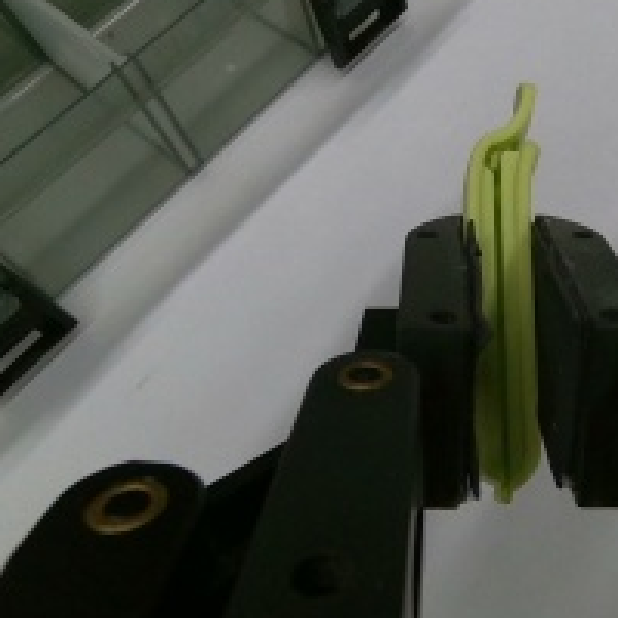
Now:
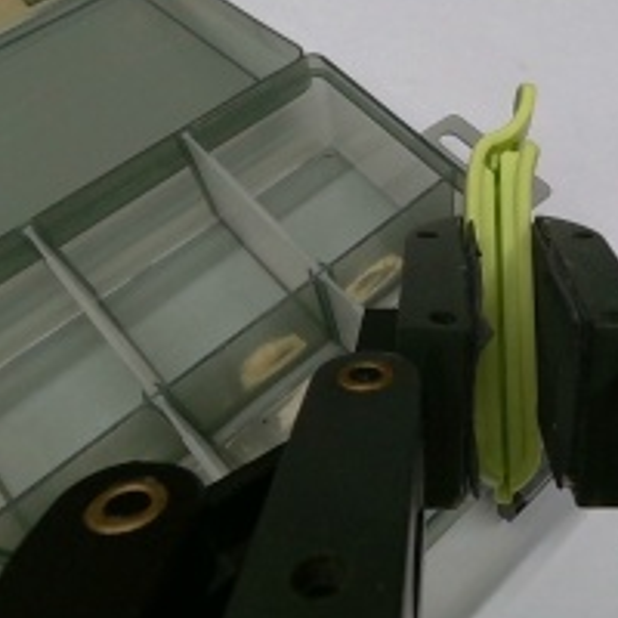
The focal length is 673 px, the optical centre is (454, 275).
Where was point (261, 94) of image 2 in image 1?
out of view
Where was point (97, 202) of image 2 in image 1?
out of view
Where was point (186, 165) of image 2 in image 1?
out of view
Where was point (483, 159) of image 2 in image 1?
moved
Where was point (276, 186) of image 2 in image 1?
out of view
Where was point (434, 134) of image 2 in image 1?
out of view
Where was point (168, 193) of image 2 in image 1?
out of view
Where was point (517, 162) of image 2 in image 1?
moved
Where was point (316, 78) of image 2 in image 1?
out of view
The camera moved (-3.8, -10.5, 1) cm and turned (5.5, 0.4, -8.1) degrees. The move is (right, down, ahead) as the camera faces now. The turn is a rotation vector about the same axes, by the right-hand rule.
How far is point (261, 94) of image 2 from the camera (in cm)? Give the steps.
Match in image 1: out of view, so can't triangulate
Depth ≈ 20.2 cm
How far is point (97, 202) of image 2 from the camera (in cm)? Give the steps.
Match in image 1: out of view, so can't triangulate
Depth ≈ 18.6 cm
